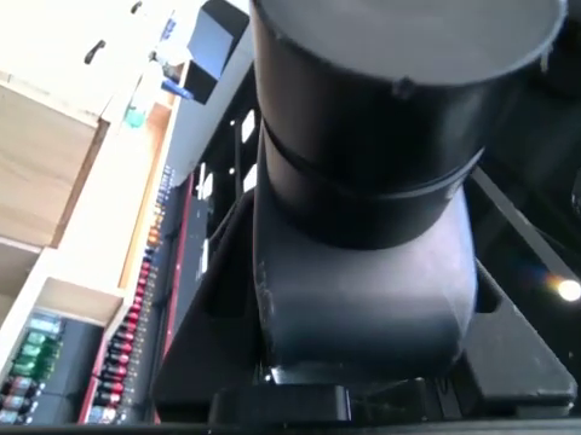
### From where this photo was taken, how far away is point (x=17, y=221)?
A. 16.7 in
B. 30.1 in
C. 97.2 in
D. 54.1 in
B

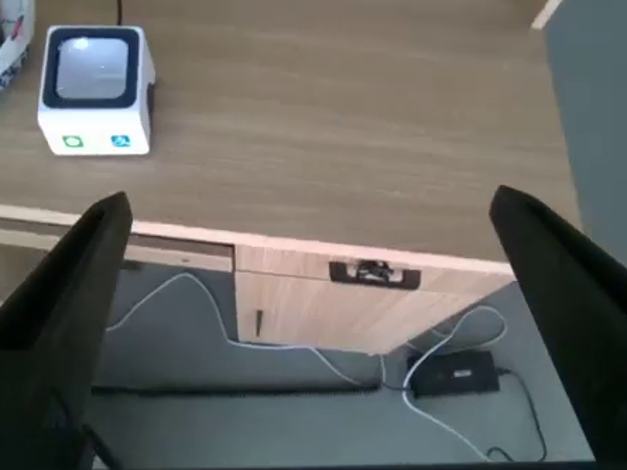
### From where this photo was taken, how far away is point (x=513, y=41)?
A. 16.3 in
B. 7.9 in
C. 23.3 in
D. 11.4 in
C

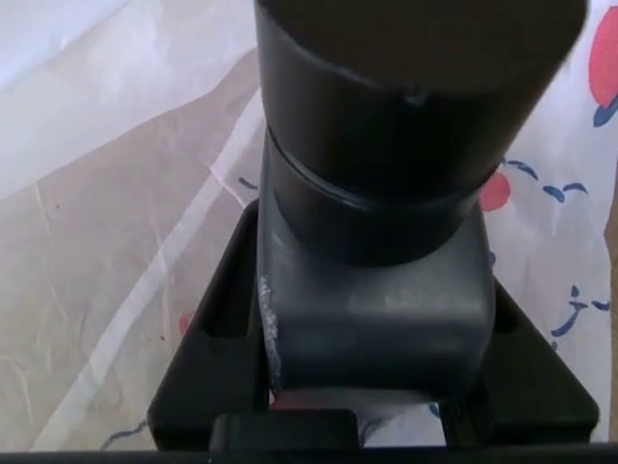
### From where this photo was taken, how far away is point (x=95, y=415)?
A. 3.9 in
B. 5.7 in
B

